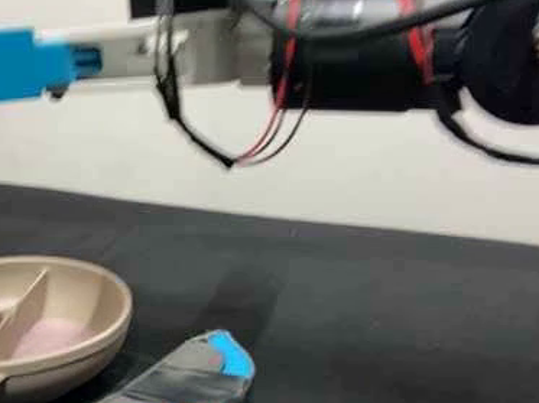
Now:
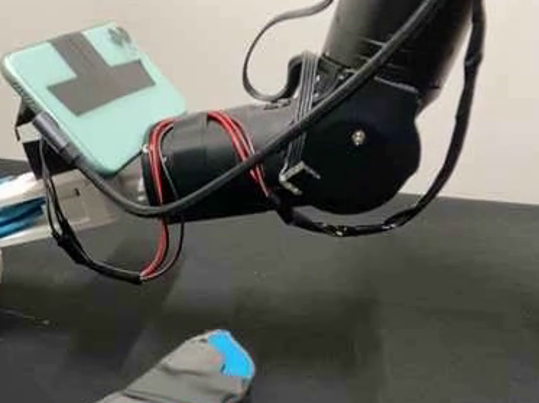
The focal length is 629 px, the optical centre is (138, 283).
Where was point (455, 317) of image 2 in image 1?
out of view
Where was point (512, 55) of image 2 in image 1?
out of view
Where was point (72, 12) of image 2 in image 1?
hidden
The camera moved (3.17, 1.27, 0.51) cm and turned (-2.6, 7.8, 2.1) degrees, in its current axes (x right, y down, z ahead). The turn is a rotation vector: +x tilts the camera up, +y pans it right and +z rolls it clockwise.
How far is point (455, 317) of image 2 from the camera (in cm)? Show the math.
In image 1: out of view, so can't triangulate
Depth by eye ≈ 45.5 cm
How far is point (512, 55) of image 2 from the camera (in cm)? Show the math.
In image 1: out of view, so can't triangulate
Depth by eye ≈ 61.3 cm
